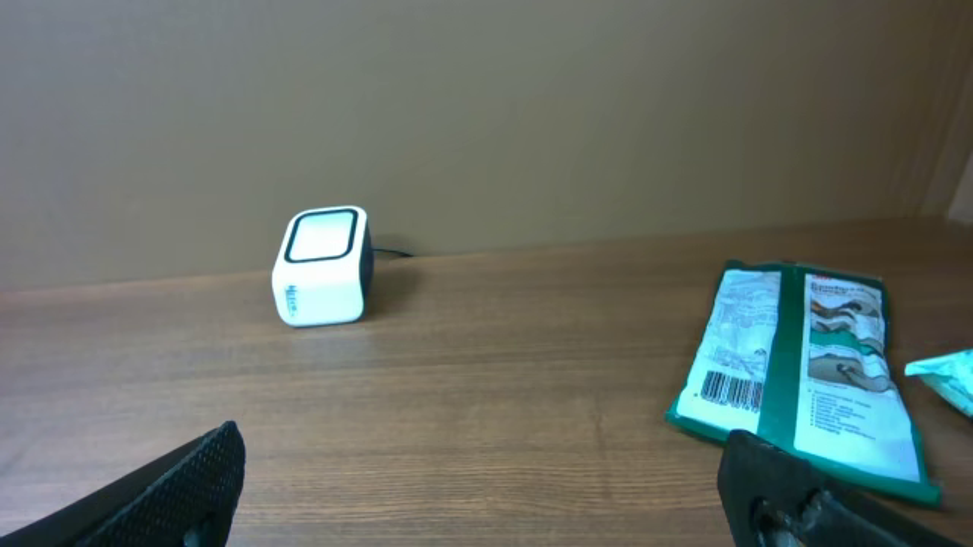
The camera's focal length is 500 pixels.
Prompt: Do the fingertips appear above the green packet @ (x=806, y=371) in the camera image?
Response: no

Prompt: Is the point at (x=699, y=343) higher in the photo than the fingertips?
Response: yes

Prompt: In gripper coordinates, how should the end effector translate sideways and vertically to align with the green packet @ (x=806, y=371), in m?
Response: right by 0.228 / down by 0.136

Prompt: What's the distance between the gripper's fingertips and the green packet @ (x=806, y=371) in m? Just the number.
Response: 0.342

